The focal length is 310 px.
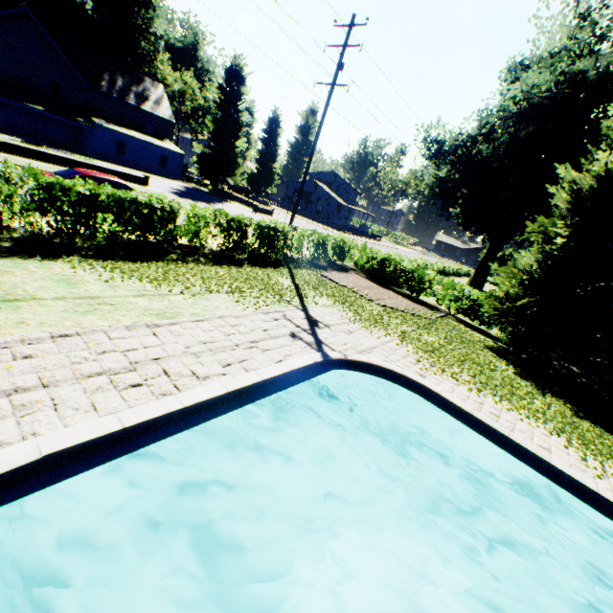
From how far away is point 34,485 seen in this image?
3465mm

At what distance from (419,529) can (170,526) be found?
5.63 metres

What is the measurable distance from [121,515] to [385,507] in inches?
234

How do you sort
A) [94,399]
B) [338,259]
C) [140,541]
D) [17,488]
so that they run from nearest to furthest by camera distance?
1. [17,488]
2. [94,399]
3. [140,541]
4. [338,259]

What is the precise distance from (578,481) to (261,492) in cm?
671

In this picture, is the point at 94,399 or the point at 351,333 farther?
the point at 351,333

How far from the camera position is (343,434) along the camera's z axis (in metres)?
9.09

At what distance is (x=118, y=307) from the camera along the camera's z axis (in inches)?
264

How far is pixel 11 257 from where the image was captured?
7.23 metres

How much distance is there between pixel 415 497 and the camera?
325 inches

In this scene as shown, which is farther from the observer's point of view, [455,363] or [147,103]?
[147,103]

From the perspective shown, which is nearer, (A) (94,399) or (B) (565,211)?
(A) (94,399)

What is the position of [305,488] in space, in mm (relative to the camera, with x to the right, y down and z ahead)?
(-35, 4483, 7570)

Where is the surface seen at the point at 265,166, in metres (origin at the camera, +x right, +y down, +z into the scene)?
(-7.55, -26.01, 56.81)

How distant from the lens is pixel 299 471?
314 inches

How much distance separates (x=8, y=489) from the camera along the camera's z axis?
3.26 metres

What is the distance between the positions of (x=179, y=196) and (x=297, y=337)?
2318 centimetres

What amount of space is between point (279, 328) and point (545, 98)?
26953 mm

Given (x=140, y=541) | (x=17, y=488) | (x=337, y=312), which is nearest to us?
(x=17, y=488)

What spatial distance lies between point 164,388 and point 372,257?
56.7 ft

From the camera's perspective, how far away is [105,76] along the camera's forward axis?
36.8m

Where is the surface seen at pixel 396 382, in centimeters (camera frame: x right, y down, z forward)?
(244, 208, 837)

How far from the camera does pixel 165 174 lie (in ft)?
131
